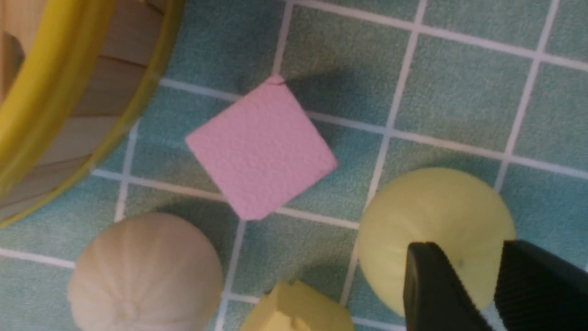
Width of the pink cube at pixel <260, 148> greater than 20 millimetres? yep
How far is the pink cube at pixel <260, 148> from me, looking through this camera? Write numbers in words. one hundred twenty-nine millimetres
